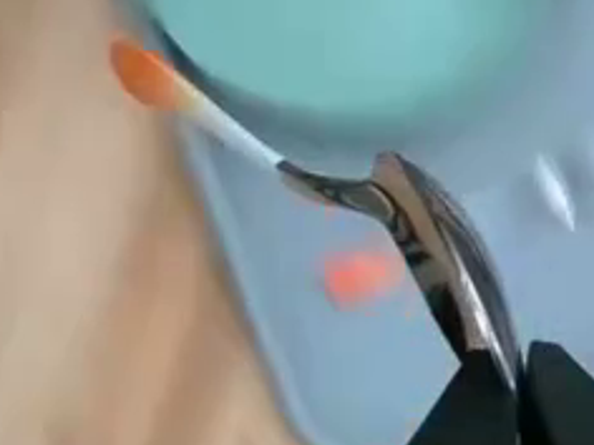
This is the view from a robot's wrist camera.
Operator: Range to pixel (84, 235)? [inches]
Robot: About 19.6 inches.
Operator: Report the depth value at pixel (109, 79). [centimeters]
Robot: About 53.3 centimeters.
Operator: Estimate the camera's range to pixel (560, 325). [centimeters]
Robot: About 49.5 centimeters.
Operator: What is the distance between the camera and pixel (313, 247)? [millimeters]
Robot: About 502 millimeters.
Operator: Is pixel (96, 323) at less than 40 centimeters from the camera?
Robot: No.
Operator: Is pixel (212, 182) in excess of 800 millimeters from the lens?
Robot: No.
